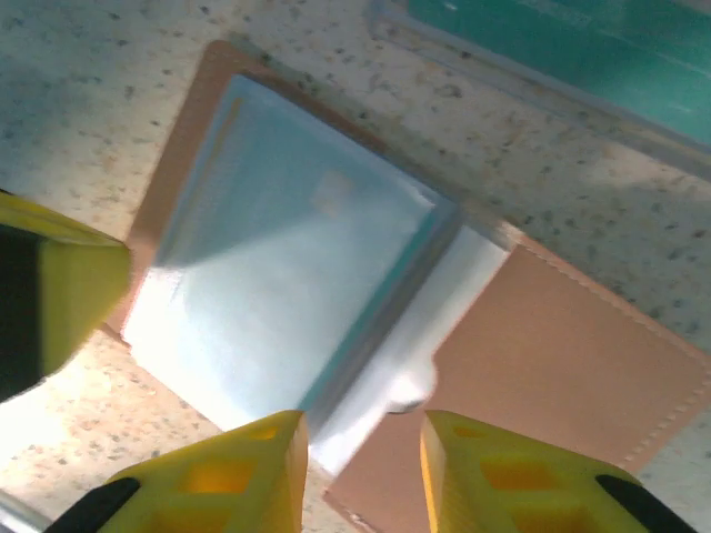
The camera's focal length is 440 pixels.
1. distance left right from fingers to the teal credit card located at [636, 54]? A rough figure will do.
right by 6 cm
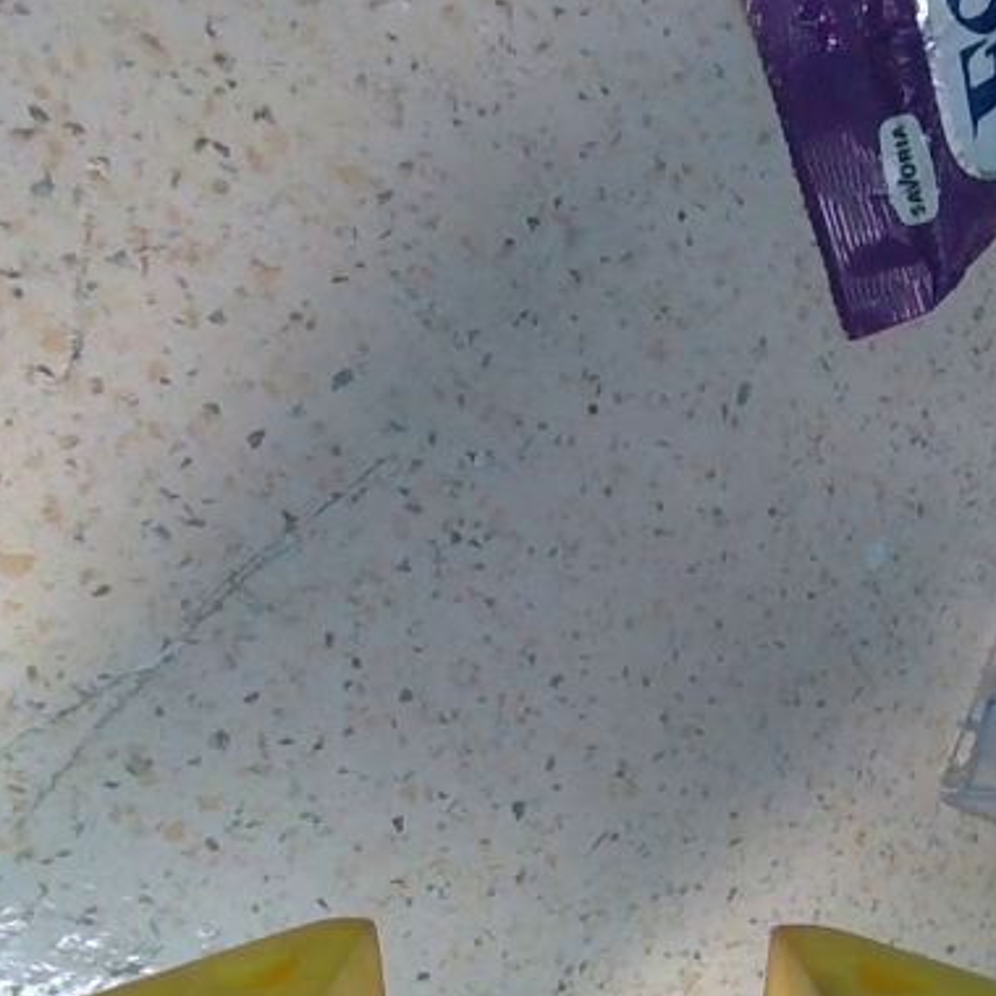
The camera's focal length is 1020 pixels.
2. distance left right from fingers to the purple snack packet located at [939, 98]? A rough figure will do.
right by 8 cm
